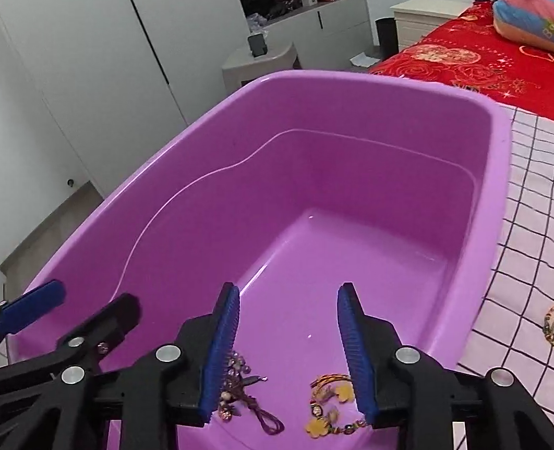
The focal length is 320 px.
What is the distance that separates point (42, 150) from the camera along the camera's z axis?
4.869 ft

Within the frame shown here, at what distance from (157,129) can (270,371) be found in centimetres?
134.4

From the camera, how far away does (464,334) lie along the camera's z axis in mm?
102

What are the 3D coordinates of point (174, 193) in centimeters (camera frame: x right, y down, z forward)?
(-9.2, -2.8, 27.6)

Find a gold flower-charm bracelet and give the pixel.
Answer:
(330, 407)

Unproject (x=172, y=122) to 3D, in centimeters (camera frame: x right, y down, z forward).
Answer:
(-49.5, -48.0, 140.7)

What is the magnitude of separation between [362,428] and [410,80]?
30.2 cm

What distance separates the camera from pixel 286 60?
114.2 centimetres

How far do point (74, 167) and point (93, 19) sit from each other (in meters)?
1.015

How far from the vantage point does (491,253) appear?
11.9 centimetres

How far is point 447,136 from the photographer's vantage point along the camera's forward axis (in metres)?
0.233

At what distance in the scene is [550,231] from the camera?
289 mm

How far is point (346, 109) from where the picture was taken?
0.287 metres

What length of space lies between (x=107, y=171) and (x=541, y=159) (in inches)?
59.78

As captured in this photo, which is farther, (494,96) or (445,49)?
(445,49)

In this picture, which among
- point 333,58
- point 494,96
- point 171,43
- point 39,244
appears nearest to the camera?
point 494,96

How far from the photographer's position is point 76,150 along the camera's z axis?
1.161 m

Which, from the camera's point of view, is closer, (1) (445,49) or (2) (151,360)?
(2) (151,360)

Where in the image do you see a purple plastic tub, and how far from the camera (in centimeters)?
(497, 157), 15.3 centimeters
